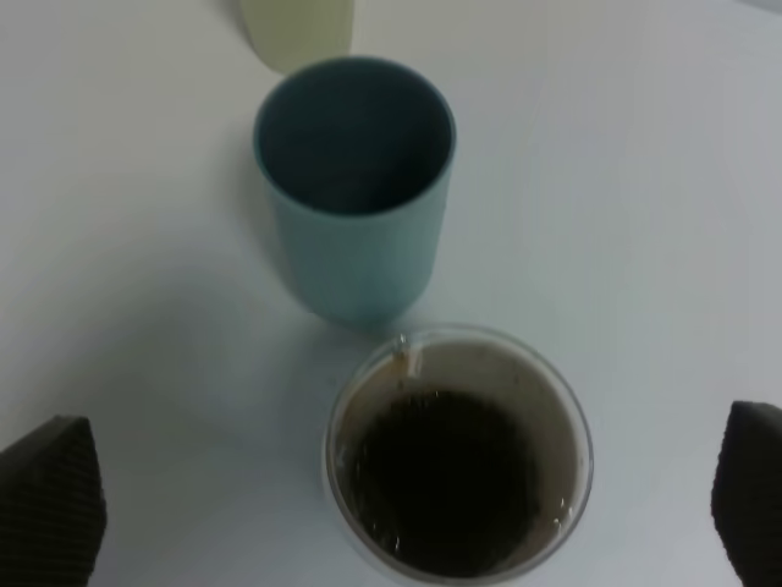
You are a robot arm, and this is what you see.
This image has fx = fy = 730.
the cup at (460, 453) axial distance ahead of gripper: 11.4 cm.
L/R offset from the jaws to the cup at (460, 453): 2.0 cm right.
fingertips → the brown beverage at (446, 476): 13.3 cm.
